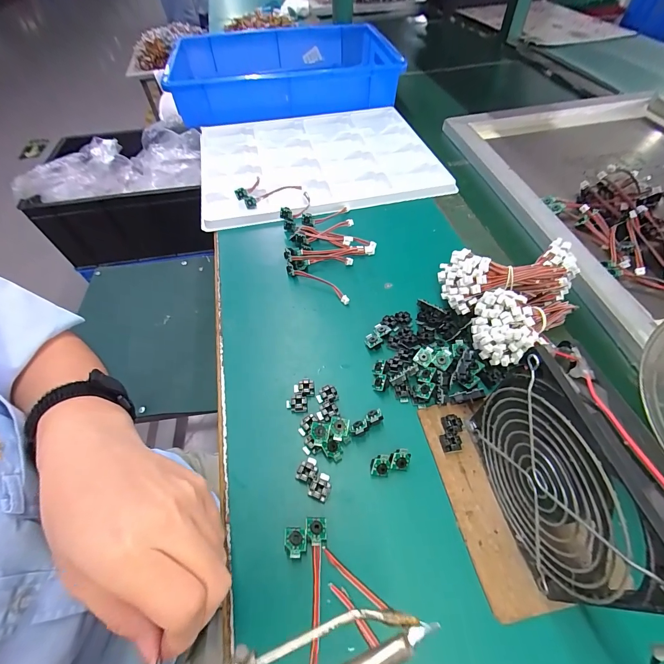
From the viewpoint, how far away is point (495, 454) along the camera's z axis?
24.0cm

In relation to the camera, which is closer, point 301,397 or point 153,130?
point 301,397

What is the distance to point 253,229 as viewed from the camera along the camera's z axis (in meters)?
0.45

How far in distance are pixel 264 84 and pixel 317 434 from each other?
60.4cm

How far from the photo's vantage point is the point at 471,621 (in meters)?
0.21

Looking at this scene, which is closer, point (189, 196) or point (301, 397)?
point (301, 397)

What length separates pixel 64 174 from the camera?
0.89 meters

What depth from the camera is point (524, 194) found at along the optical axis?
0.47m

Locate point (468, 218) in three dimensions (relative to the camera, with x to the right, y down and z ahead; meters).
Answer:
(0.189, -0.157, 0.462)

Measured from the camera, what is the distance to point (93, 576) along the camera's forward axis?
0.487 feet

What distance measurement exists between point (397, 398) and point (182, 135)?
43.03 inches

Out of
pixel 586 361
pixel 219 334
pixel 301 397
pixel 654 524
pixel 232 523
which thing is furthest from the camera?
pixel 219 334

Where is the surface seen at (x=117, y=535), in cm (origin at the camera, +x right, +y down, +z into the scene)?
(-9.8, 9.3, 15.3)

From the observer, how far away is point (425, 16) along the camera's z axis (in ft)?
4.41

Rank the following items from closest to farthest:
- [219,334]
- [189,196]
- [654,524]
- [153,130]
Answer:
[654,524] → [219,334] → [189,196] → [153,130]

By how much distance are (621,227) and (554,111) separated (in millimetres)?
359

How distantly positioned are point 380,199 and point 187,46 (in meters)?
0.60

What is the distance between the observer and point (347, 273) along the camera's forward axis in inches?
15.57

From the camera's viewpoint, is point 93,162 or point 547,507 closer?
point 547,507

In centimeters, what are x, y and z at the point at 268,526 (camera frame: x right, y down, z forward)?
(-4.6, 14.1, 24.3)

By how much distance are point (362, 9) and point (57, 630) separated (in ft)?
5.38

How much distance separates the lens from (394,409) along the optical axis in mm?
294

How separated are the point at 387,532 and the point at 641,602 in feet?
0.45
